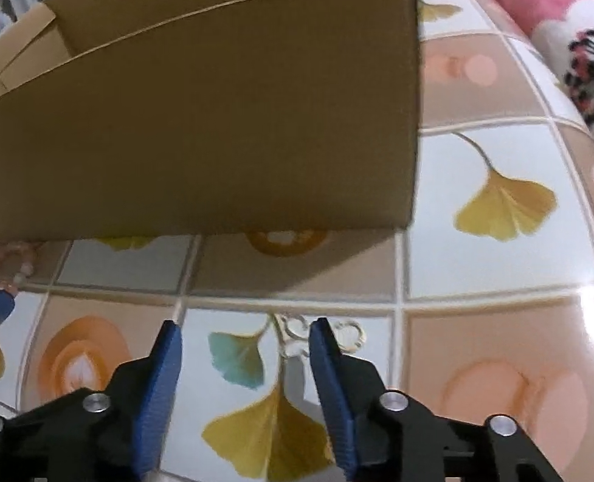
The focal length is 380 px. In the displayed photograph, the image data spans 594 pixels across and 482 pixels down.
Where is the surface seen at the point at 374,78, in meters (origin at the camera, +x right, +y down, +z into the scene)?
(0.023, -0.045, 0.096)

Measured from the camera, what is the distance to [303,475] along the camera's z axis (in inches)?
4.65

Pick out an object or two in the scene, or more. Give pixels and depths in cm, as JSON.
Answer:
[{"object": "box", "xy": [191, 96], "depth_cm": 10.6}]

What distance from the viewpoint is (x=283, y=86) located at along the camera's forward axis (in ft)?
0.333

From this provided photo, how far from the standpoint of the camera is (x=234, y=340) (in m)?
0.152

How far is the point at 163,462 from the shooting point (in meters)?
0.129

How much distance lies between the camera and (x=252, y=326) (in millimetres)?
154

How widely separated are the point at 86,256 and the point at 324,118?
0.540 ft

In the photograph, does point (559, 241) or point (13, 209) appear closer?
point (559, 241)

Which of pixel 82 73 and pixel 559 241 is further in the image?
pixel 559 241

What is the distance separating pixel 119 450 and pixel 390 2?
0.118 m

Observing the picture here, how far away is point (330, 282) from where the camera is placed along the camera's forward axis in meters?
0.158

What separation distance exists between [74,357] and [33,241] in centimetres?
10.7

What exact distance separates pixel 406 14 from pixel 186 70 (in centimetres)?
6.3

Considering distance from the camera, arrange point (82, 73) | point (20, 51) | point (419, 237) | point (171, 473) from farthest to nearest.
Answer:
point (20, 51) → point (419, 237) → point (171, 473) → point (82, 73)

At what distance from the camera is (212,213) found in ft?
0.546

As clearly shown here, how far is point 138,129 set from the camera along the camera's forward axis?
0.390 ft

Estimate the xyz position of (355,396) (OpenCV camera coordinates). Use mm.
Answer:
(15, 37, 83)
